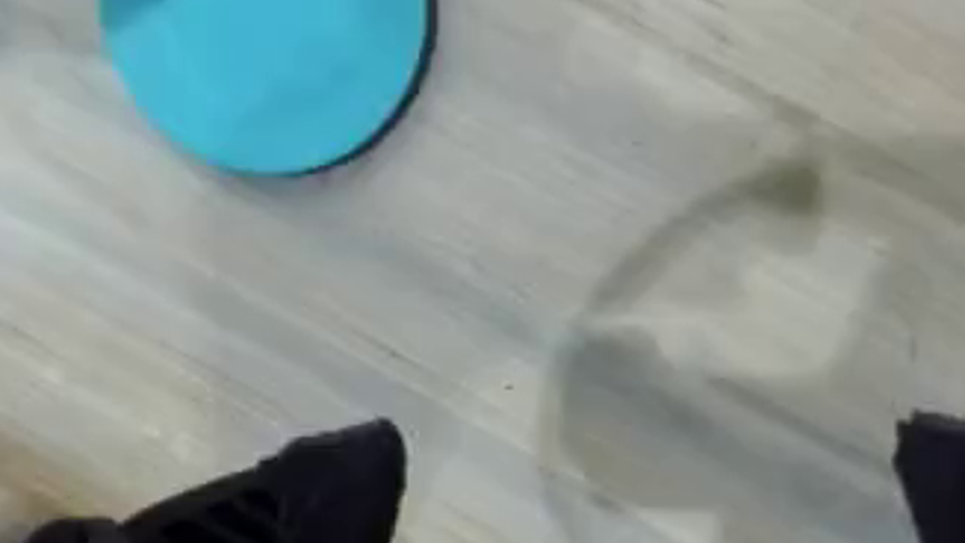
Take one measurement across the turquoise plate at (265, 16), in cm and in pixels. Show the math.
Physical span ≈ 11.6 cm
Endpoints: (101, 16), (432, 16)
Apparent span = 432 - 101 = 331 px
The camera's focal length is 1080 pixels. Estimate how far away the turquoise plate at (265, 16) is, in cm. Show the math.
Distance = focal length * physical span / apparent span = 1080 * 11.6 / 331 = 37.8 cm
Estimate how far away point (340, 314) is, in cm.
38.7
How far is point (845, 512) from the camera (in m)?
0.379
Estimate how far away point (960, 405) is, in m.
0.367
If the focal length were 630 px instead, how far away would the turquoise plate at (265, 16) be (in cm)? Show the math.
Distance = focal length * physical span / apparent span = 630 * 11.6 / 331 = 22.1 cm
